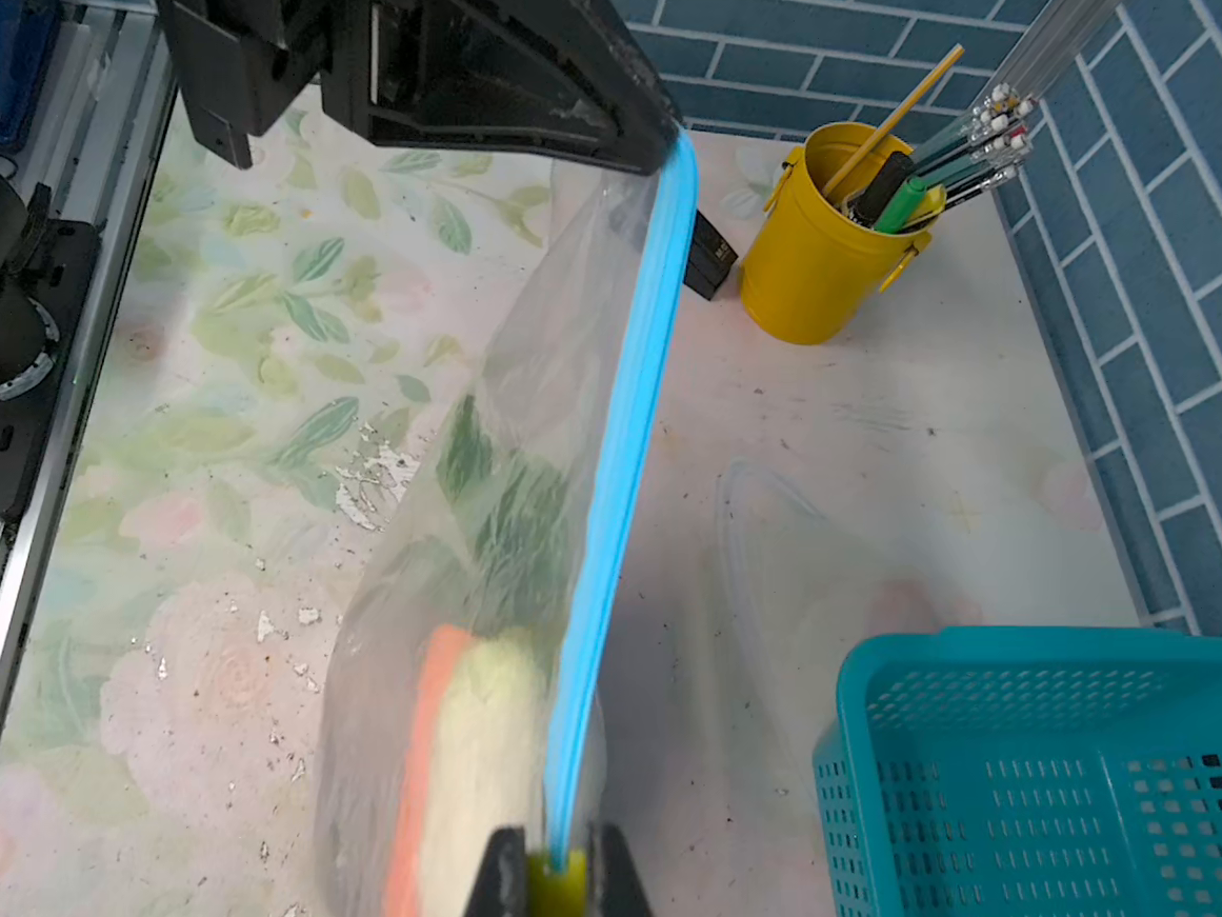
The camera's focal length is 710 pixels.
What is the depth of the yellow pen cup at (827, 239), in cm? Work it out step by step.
Actual size ≈ 9.6 cm
Opposite edges: (777, 183), (874, 291)
Size in pixels = √((874 - 777)² + (291 - 183)²) = 145 px
Distance from the camera = focal length × actual size / size in pixels = 710 × 9.6 / 145 = 47.0 cm
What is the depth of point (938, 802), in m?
0.425
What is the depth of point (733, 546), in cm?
47.2
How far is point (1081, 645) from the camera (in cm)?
36.6
